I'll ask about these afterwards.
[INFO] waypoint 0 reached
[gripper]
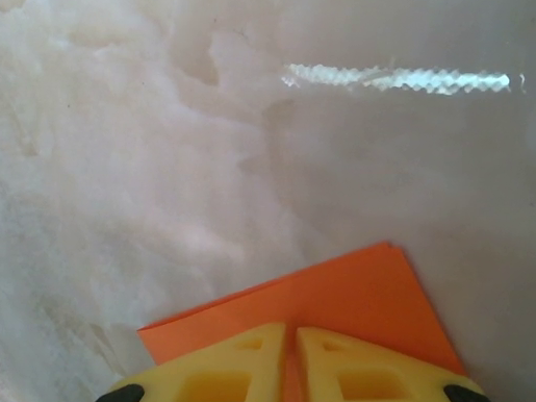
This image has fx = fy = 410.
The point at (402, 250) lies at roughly 72 mm from the camera.
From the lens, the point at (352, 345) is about 77 mm away.
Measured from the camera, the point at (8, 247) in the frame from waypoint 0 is 183 mm away.
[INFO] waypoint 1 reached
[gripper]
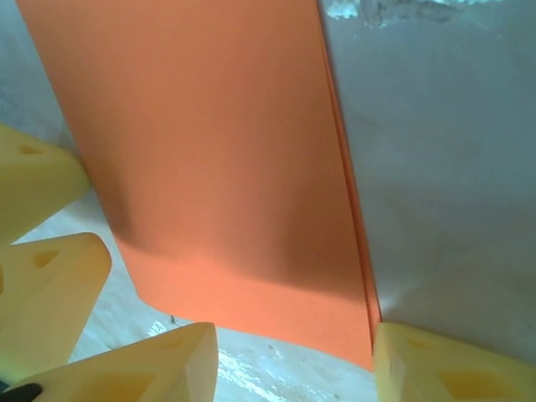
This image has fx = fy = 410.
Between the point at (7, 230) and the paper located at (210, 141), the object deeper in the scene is the point at (7, 230).
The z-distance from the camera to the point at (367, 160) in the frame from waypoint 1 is 75 mm.
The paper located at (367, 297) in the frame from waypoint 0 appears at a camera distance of 78 mm.
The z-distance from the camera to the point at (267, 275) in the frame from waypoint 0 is 94 mm.
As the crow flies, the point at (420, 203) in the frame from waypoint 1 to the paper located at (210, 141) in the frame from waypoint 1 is 50 mm.
